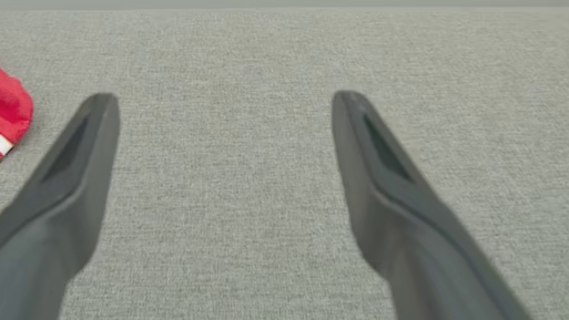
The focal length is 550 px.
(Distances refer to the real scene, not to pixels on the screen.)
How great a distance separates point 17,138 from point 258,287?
159 mm

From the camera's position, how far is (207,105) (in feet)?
1.106

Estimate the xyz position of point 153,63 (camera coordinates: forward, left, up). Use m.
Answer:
(0.368, 0.092, 0.067)

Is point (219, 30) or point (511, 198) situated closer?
point (511, 198)

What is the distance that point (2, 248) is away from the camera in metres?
0.069

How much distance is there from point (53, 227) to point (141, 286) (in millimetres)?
181

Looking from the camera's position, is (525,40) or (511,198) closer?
(511,198)

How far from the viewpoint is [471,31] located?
442 millimetres

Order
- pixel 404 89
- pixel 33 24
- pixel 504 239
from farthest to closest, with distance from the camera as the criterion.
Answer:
pixel 33 24
pixel 404 89
pixel 504 239

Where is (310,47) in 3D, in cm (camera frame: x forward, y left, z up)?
(39.9, -1.9, 8.4)

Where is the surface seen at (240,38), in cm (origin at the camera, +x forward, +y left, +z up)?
(40.5, 3.4, 9.3)

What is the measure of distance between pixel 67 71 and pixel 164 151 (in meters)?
0.111

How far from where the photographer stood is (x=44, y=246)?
0.073m

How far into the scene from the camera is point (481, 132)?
0.339 metres

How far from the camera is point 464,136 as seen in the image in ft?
1.097

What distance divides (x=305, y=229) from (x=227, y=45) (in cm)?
17.4

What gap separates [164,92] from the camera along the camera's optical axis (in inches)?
13.47

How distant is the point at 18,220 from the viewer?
0.238 feet

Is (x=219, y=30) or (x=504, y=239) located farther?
(x=219, y=30)

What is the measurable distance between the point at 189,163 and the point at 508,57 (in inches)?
9.92

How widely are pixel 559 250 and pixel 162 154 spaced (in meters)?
0.202

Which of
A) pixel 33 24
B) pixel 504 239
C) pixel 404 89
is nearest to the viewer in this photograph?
pixel 504 239

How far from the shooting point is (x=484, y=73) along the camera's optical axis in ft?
1.276
